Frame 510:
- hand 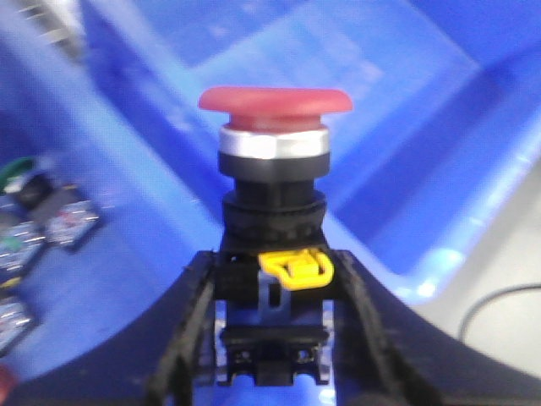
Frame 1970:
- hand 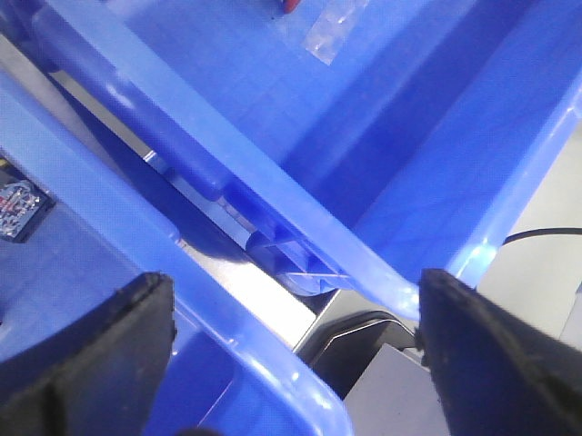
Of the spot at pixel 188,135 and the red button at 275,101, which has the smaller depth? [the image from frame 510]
The red button at 275,101.
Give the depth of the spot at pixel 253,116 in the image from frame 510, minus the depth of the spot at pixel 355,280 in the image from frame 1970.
-101 millimetres.
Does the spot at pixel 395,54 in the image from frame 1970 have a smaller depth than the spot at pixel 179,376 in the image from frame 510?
No.
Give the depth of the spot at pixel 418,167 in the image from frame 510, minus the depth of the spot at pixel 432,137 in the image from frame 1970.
75 millimetres.
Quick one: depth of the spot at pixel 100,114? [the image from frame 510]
219 millimetres.
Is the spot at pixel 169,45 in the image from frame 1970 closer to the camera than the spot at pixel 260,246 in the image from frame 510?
No.
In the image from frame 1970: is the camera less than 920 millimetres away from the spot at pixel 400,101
Yes.
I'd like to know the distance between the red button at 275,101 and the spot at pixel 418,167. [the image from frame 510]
420 millimetres.
